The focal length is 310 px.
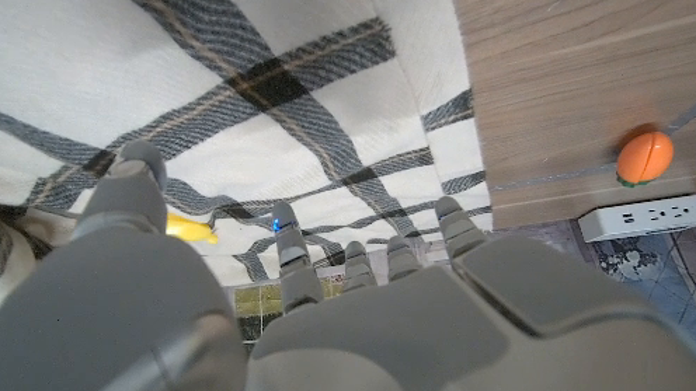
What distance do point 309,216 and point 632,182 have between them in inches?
14.65

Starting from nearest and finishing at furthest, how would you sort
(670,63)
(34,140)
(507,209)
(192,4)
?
(192,4), (34,140), (670,63), (507,209)

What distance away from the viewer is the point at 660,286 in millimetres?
616

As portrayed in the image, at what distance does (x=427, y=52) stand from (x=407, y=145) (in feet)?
0.351

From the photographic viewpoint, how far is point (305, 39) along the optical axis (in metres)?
0.179

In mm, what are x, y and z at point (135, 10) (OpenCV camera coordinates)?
(-103, -82, 146)

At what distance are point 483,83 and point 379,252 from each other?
0.517 metres

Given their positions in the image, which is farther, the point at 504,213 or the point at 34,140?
the point at 504,213

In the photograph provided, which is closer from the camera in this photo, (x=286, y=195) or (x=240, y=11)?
(x=240, y=11)

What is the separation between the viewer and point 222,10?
15.4 centimetres

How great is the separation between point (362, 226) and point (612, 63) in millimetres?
351

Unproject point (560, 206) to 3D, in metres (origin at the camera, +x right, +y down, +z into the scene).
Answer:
(0.360, 0.020, 0.579)

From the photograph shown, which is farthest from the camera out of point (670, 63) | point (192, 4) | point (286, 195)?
point (286, 195)

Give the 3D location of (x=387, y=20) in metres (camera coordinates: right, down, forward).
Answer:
(0.020, -0.086, 0.178)

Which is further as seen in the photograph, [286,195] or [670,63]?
[286,195]

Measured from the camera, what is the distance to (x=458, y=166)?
1.195ft

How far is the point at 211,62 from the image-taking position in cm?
18.1

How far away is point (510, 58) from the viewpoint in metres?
0.221

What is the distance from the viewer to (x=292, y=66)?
195mm

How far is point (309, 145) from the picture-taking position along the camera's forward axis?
281 millimetres

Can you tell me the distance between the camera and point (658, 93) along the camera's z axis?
0.932 ft

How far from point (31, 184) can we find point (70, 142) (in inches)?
4.07

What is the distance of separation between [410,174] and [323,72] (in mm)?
187
